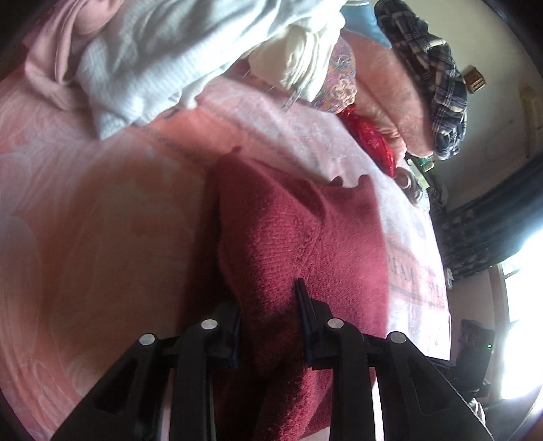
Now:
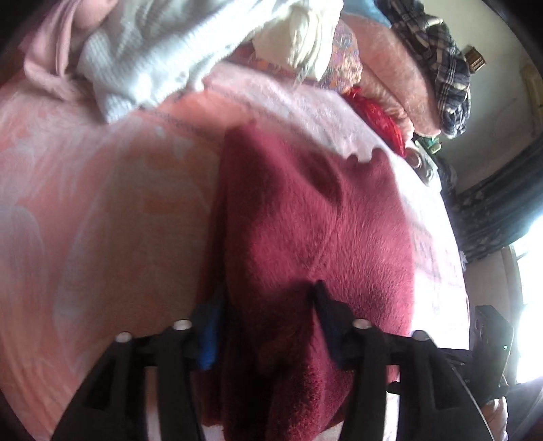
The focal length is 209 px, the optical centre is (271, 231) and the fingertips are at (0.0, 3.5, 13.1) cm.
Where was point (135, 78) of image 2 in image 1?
[128, 98]
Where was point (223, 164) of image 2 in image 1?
[209, 188]
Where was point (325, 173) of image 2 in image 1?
[309, 195]
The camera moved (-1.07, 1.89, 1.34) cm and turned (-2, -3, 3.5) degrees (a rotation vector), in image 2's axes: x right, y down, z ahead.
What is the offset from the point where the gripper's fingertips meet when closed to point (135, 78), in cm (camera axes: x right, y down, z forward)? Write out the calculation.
In image 1: (128, 98)
Lens distortion: too large to triangulate
Estimated depth: about 12.5 cm
Right of the camera: about -12.7 cm
Down from the camera: about -14.4 cm
Offset = (right, down, depth) - fingertips = (-12.7, -14.4, 12.5) - (0.0, 3.5, 13.1) = (-12.7, -17.9, -0.6) cm
Would closing now pinch that exact spot? no
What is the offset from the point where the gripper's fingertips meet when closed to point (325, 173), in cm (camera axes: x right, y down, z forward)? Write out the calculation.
In image 1: (309, 195)
Lens distortion: too large to triangulate
Estimated depth: about 19.9 cm
Right of the camera: about 5.5 cm
Down from the camera: about -5.8 cm
Offset = (right, down, depth) - fingertips = (5.5, -5.8, 19.9) - (0.0, 3.5, 13.1) = (5.5, -9.3, 6.8) cm
Would closing now pinch that exact spot? no
